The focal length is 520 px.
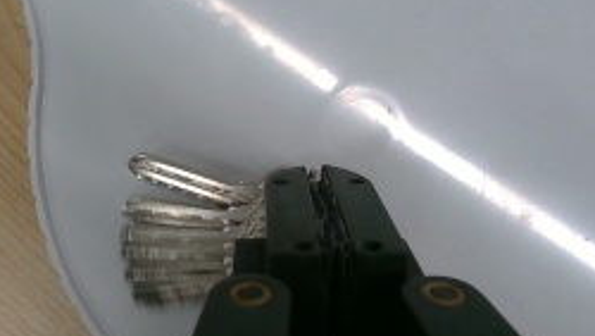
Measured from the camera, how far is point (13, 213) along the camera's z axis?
0.142 m

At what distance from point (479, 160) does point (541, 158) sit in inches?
0.57

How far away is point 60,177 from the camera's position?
12.9 centimetres

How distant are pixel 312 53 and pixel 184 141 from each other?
0.039 meters

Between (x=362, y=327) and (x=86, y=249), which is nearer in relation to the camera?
(x=362, y=327)

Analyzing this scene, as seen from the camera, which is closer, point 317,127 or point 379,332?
point 379,332

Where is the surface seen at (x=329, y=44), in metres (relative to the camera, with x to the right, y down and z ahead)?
(0.008, -0.031, 0.130)

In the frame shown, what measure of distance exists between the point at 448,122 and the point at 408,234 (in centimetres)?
2.9

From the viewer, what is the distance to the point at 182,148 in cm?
13.0

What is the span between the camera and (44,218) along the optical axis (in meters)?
0.126

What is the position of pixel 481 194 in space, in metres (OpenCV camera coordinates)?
(0.044, 0.006, 0.127)

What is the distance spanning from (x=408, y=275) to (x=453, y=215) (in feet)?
0.169

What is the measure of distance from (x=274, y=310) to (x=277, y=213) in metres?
0.026

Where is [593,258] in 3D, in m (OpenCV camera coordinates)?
(0.070, 0.021, 0.124)

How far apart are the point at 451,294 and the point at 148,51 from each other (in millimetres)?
96

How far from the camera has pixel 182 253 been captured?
11.9 cm

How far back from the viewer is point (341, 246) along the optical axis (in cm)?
8.5

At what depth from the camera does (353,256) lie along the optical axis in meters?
0.080

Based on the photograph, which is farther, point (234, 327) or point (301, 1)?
point (301, 1)

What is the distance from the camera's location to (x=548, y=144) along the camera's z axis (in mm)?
126

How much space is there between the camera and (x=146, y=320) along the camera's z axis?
5.01 inches
